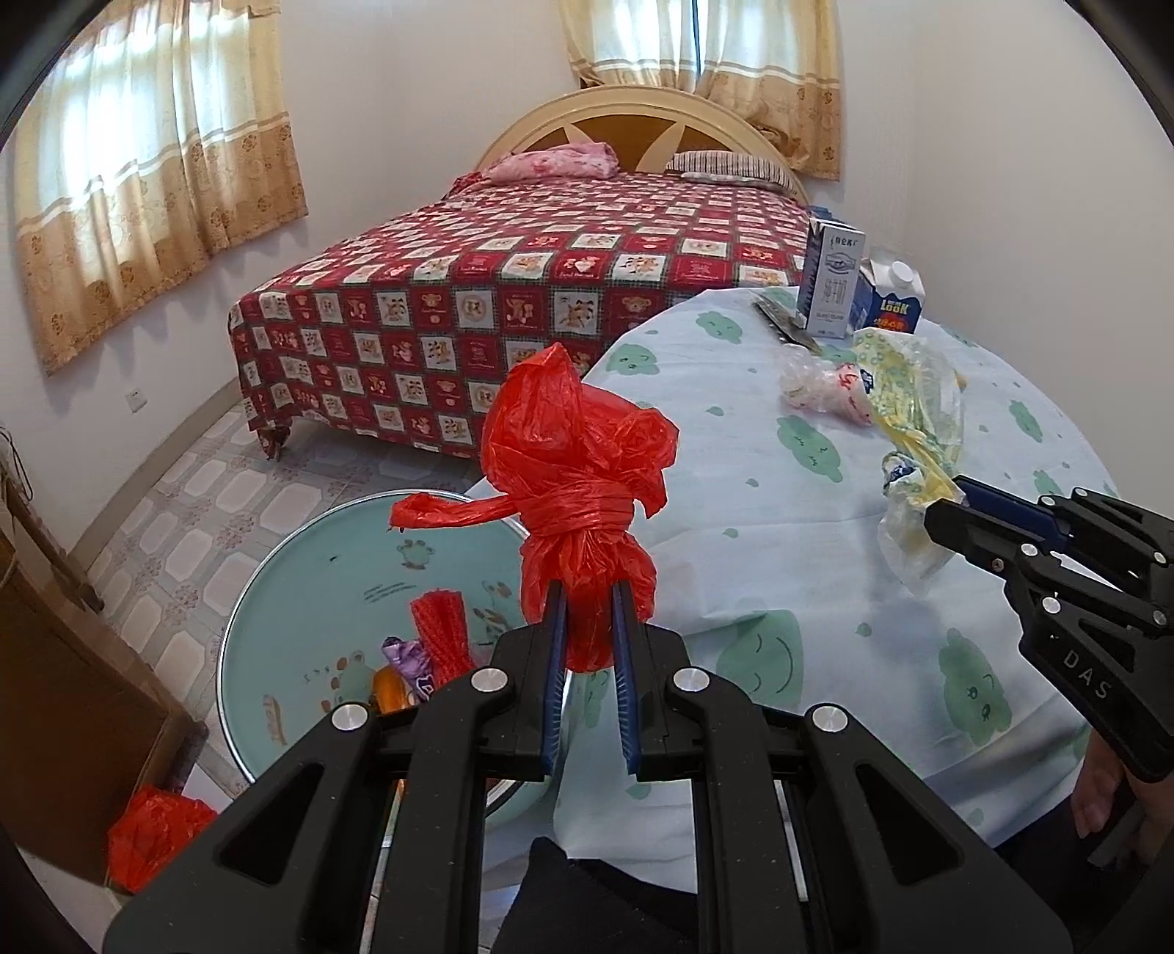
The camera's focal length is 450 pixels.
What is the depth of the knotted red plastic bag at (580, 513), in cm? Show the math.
Real size ≈ 6.5 cm
Opposite edges: (482, 435), (655, 572)
Apparent size = √((655 − 482)² + (572 − 435)²) = 221 px
Distance = focal length × real size ÷ apparent size = 450 × 6.5 ÷ 221 = 13.2 cm
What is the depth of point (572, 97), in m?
1.860
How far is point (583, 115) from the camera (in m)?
1.924
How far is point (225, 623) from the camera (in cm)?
83.8
